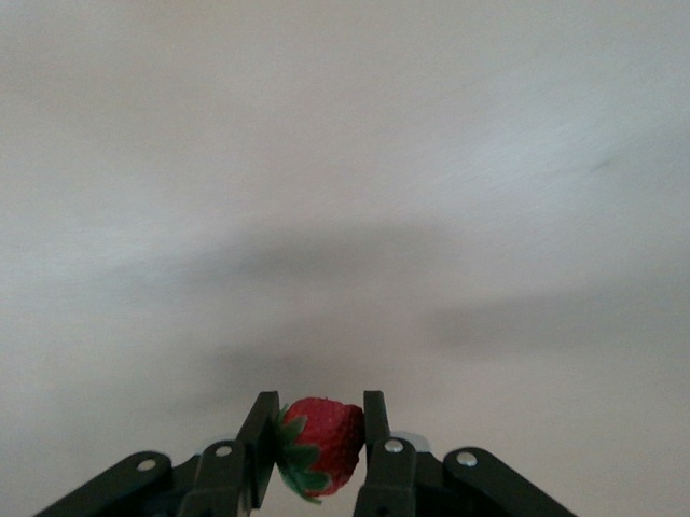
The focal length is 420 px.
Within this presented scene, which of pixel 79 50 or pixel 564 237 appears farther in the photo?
pixel 79 50

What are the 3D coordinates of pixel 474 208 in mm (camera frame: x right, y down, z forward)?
(72, -29, 237)

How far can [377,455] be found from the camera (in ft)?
0.368

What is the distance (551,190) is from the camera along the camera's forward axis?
0.755ft

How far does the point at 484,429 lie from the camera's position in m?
0.250

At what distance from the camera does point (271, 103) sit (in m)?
0.245

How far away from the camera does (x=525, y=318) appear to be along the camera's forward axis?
240 mm

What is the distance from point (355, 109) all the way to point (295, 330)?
0.448ft

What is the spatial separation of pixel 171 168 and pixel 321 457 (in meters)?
0.201

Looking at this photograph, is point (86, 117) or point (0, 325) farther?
point (0, 325)

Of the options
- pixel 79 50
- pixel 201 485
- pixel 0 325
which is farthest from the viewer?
pixel 0 325

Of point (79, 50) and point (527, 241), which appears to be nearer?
point (527, 241)

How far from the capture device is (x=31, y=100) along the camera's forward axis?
10.44 inches

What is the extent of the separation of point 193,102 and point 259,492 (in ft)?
0.717

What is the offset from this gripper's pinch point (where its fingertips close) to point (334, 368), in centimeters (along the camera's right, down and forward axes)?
(0.3, 0.8, 9.4)

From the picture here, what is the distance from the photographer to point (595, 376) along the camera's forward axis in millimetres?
238

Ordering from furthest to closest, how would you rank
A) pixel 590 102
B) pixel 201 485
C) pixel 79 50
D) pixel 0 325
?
1. pixel 0 325
2. pixel 79 50
3. pixel 590 102
4. pixel 201 485

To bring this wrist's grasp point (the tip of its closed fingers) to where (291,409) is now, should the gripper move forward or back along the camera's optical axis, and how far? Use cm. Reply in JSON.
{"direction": "back", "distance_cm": 2.0}

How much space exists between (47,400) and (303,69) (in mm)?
283

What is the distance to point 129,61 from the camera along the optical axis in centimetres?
25.3

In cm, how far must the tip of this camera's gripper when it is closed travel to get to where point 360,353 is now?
9.3

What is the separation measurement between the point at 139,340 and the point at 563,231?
271 millimetres

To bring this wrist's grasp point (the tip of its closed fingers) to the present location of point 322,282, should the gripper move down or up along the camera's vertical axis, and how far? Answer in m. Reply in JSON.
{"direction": "up", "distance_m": 0.046}

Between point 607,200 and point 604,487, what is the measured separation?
0.168m

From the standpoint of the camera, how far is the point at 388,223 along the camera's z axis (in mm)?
244

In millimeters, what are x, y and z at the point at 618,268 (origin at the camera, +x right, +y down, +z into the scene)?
(151, 5, 231)

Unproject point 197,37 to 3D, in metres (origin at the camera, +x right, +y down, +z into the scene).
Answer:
(-0.089, -0.133, 0.246)
